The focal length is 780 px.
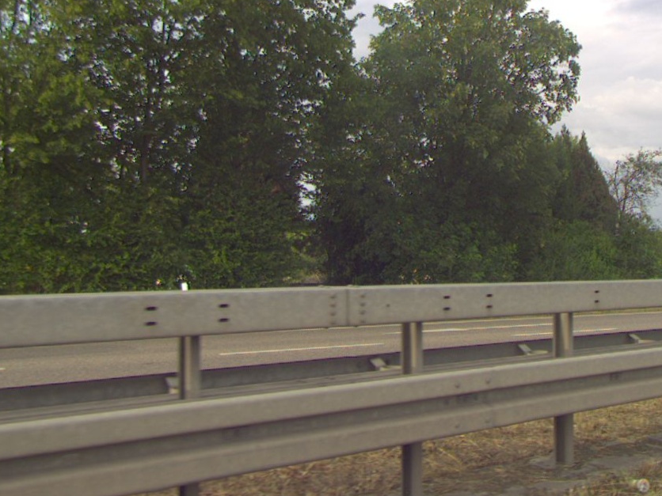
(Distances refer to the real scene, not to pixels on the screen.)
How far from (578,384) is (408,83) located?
59.2ft

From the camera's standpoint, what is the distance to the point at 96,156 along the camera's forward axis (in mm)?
18642

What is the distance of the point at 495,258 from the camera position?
2419 cm

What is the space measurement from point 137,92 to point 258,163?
409 cm

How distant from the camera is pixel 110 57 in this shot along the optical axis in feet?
53.7

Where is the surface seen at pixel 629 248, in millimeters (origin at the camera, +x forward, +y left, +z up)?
(26654, -10271, -27)

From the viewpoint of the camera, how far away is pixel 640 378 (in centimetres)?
493

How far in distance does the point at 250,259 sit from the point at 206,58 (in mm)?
5344

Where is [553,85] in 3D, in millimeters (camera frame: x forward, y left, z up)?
(24523, -7056, 4954)

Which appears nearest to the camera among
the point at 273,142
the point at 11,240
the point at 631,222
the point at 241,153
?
the point at 11,240

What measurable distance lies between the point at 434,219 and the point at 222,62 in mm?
8771

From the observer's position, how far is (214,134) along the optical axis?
19600 mm

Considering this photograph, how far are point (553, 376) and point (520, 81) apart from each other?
19.5 meters

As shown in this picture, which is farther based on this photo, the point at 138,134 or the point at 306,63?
the point at 306,63

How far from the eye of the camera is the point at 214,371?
9.09m

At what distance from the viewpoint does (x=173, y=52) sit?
19205 mm

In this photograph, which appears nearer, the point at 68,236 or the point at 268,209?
the point at 68,236

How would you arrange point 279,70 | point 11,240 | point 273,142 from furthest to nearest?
point 273,142 → point 279,70 → point 11,240

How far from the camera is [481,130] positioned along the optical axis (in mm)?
21482

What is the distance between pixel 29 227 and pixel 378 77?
1015 centimetres

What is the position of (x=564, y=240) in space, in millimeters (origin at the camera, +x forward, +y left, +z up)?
(25760, -7762, 238)

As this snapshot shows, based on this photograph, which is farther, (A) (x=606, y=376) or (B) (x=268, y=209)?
(B) (x=268, y=209)

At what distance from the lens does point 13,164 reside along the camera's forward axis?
16869 millimetres
